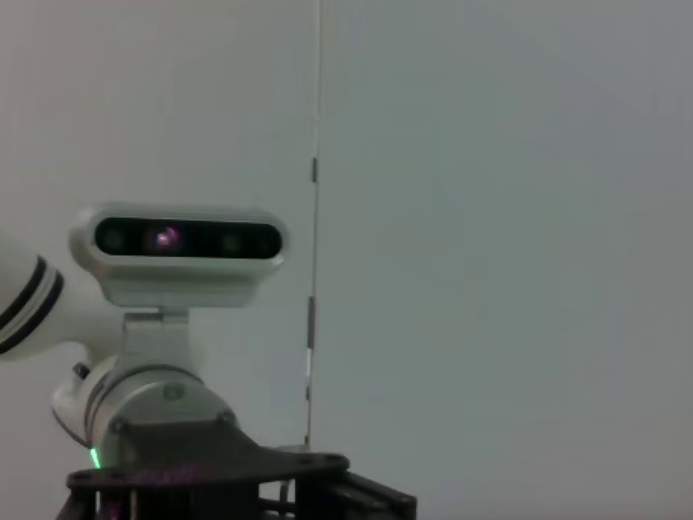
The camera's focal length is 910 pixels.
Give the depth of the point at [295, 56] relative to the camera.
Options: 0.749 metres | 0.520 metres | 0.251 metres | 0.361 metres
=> 0.749 metres
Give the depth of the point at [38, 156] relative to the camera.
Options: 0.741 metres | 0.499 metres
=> 0.741 metres
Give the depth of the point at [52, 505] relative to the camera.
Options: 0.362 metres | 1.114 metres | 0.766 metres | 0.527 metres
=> 0.766 metres
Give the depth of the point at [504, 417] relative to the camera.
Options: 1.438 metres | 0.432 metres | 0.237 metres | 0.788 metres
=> 0.788 metres
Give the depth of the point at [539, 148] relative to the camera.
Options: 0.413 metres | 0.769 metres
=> 0.769 metres
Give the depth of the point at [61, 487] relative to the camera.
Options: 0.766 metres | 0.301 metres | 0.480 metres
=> 0.766 metres
